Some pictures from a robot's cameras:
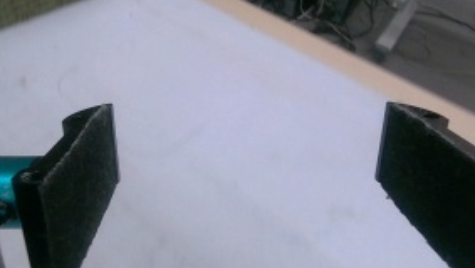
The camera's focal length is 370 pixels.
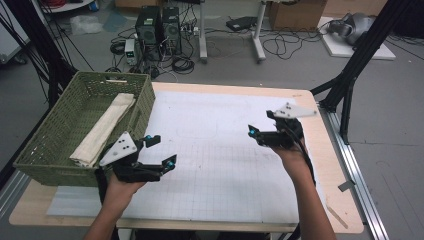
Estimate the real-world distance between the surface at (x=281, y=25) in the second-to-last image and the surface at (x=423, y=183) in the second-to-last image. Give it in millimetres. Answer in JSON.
{"value_mm": 428}

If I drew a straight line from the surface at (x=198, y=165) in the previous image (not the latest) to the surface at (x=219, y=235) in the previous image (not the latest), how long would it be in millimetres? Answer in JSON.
{"value_mm": 62}

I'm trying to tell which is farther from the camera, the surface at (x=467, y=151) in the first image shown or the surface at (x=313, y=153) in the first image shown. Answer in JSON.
{"value": "surface at (x=313, y=153) in the first image shown"}

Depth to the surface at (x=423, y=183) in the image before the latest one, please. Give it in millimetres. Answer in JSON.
{"value_mm": 89}

